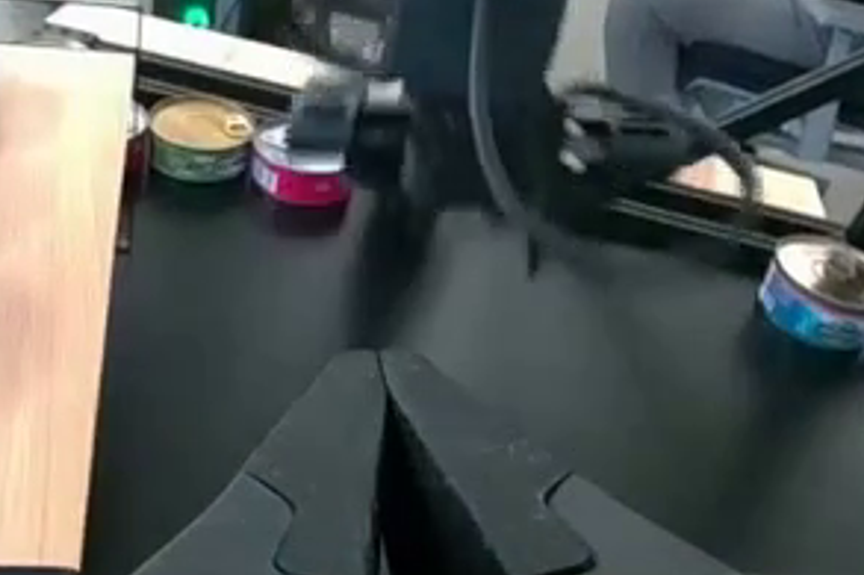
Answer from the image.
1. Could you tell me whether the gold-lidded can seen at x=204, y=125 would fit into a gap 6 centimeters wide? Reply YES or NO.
NO
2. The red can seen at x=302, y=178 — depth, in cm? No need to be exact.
75 centimeters
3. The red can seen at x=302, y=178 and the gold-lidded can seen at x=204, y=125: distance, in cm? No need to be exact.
10 centimeters
